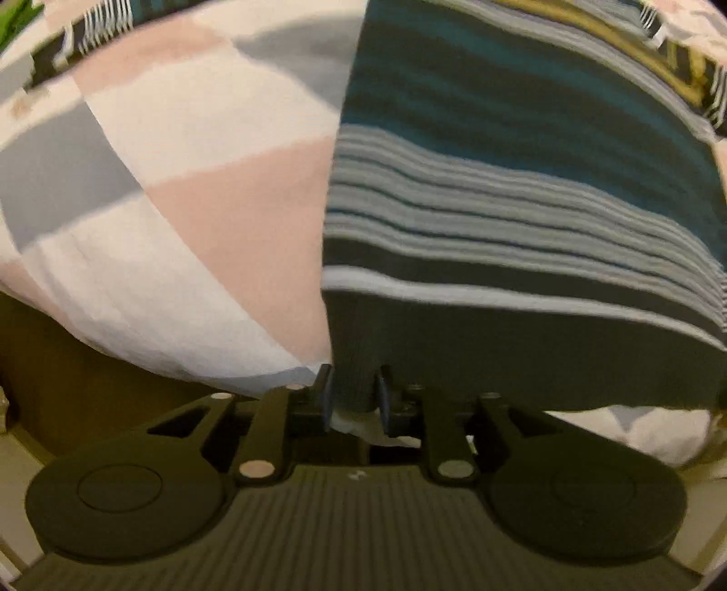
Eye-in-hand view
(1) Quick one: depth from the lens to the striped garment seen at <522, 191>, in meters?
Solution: Approximately 0.174 m
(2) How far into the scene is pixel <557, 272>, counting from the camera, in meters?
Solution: Approximately 0.167 m
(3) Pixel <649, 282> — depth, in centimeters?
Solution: Approximately 17.3 cm
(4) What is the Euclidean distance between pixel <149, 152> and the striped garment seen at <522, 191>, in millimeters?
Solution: Approximately 223 mm
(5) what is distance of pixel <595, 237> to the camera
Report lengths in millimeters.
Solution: Approximately 175 mm
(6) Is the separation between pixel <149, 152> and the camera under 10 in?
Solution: Yes
